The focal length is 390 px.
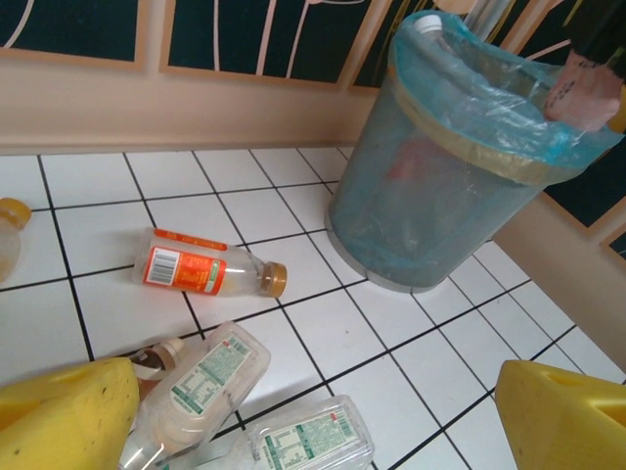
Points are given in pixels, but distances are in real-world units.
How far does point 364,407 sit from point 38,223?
0.402 meters

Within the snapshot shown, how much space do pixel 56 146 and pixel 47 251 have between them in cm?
19.3

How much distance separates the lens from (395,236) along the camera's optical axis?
0.481m

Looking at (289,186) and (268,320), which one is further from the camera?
(289,186)

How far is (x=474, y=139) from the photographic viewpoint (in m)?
0.360

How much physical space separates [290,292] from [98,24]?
0.390 meters

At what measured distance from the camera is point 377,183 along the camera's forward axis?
47.1cm

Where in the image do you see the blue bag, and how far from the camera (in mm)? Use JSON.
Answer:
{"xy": [509, 93], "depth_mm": 347}

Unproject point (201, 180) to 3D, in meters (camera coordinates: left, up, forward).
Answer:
(0.159, 0.082, 0.559)

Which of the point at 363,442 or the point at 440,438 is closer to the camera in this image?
the point at 363,442

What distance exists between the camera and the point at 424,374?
0.463m

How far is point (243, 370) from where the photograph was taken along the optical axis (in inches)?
12.83

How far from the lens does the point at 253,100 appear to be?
643mm

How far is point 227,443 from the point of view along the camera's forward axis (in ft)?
1.099

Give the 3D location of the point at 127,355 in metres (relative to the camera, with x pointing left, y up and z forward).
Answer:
(0.168, -0.108, 0.351)

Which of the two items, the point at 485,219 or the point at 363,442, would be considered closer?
the point at 363,442

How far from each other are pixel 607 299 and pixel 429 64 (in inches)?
22.53

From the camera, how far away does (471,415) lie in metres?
0.447
